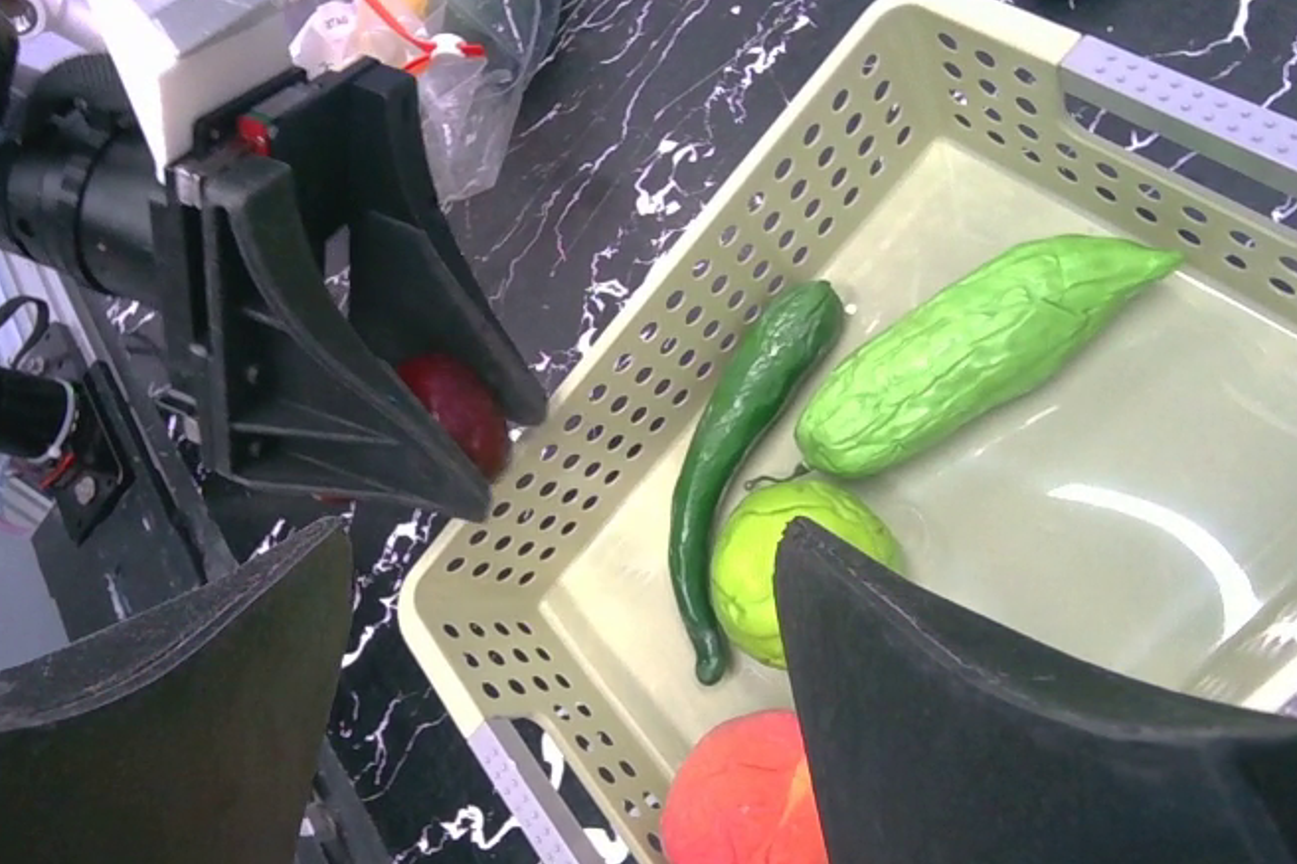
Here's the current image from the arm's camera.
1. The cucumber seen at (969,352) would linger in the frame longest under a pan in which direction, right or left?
Right.
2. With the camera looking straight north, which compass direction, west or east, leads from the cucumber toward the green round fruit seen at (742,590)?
West.
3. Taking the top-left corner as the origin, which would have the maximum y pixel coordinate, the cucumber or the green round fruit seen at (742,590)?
The green round fruit.
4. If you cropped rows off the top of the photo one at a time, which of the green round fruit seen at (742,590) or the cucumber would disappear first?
The cucumber.
